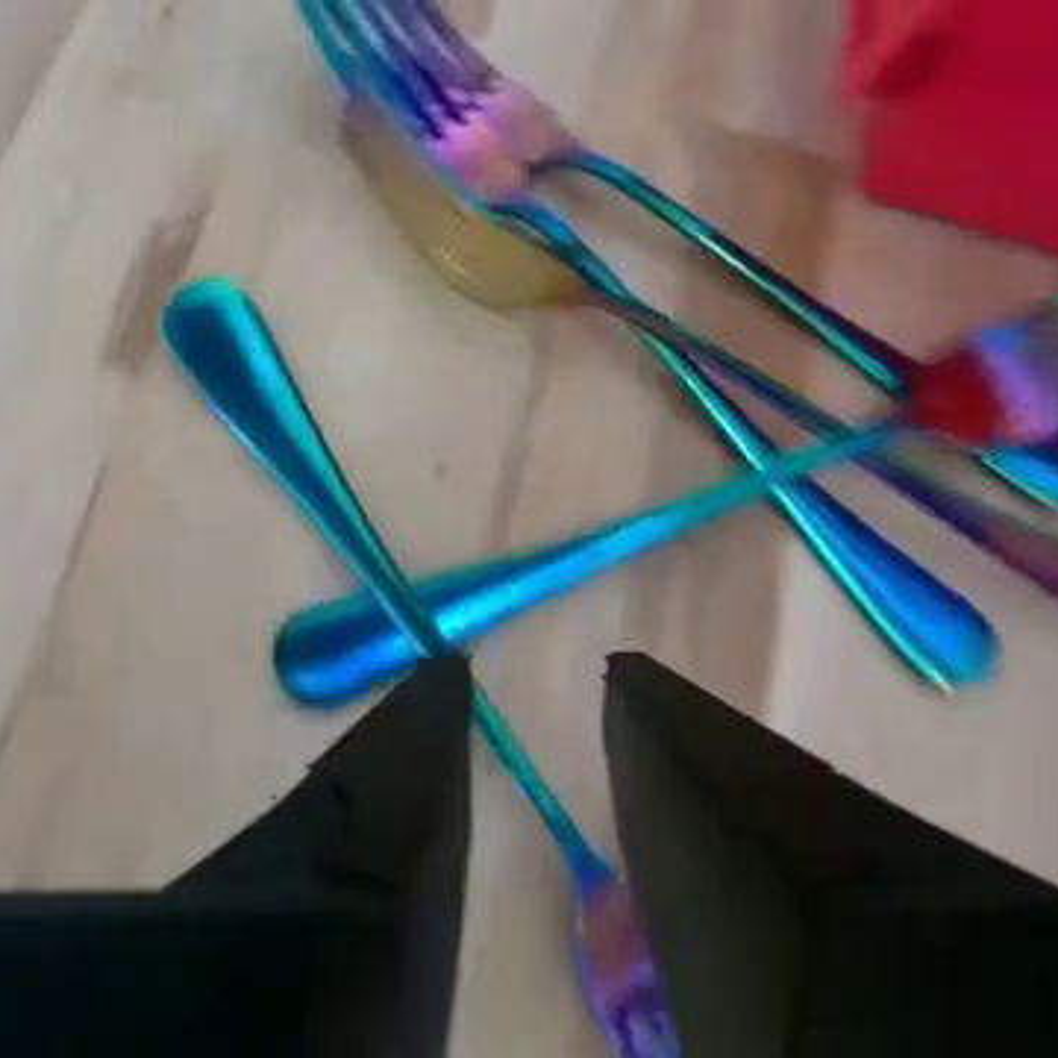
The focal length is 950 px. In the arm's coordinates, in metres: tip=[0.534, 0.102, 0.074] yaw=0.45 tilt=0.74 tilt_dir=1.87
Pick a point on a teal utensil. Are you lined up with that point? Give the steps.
Teal utensil: pixel (224, 351)
Going straight down, the gripper lands at: (473, 765)
Offset right in the image ~ -0.049 m
Offset up in the image ~ 0.077 m
Image right, in the arm's axes = (cos(yaw), sin(yaw)) = (cos(0.45), sin(0.45)) = (0.900, 0.435)
Image up, in the arm's axes = (-sin(yaw), cos(yaw)) = (-0.435, 0.900)
Move = offset right * image right + offset up * image up = -0.049 * (0.900, 0.435) + 0.077 * (-0.435, 0.900) = (-0.078, 0.048) m
New position = tip + move = (0.534, 0.102) + (-0.078, 0.048) = (0.456, 0.150) m
Length of the move = sqrt((-0.078)**2 + 0.048**2) = 0.092 m
Lined up (within 0.02 m)? 0.092 >= 0.02, so no
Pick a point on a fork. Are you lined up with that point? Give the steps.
Fork: pixel (1047, 471)
Going straight down, the gripper lands at: (473, 765)
Offset right in the image ~ 0.123 m
Offset up in the image ~ 0.063 m
Image right, in the arm's axes = (cos(yaw), sin(yaw)) = (cos(0.45), sin(0.45)) = (0.900, 0.435)
Image up, in the arm's axes = (-sin(yaw), cos(yaw)) = (-0.435, 0.900)
Move = offset right * image right + offset up * image up = 0.123 * (0.900, 0.435) + 0.063 * (-0.435, 0.900) = (0.083, 0.110) m
New position = tip + move = (0.534, 0.102) + (0.083, 0.110) = (0.617, 0.212) m
Length of the move = sqrt(0.083**2 + 0.110**2) = 0.138 m
Lined up (within 0.02 m)? 0.138 >= 0.02, so no
